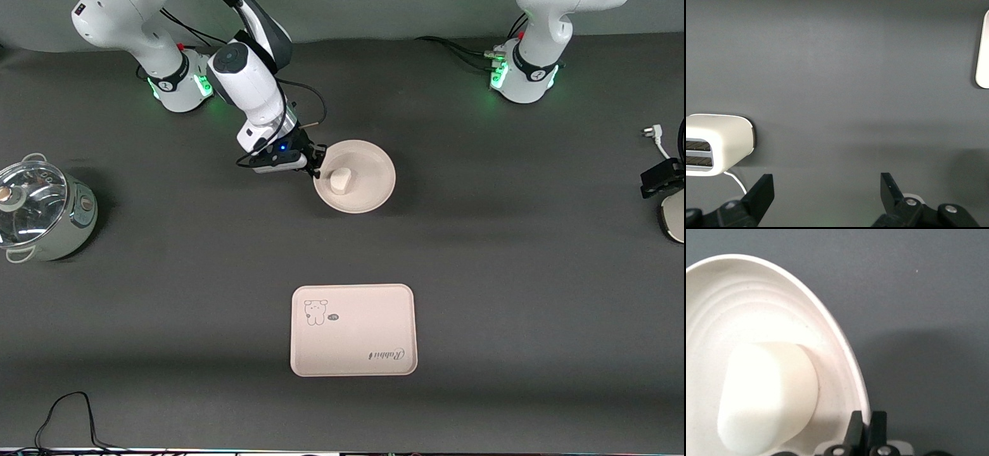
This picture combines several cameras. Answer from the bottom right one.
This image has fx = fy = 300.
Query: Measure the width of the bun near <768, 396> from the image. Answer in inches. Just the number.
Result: 1.9
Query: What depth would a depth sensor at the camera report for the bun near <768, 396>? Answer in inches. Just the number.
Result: 6.0
